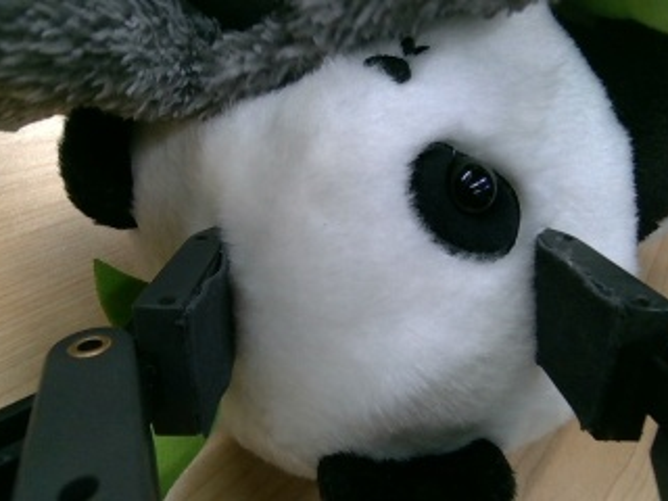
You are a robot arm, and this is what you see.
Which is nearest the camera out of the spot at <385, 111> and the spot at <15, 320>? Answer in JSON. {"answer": "spot at <385, 111>"}
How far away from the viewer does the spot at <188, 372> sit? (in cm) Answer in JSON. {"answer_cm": 6.4}
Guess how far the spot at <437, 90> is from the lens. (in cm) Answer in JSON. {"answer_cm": 7.5}
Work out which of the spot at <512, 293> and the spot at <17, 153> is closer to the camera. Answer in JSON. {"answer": "spot at <512, 293>"}
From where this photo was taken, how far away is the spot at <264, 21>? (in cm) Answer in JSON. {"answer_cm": 8.5}
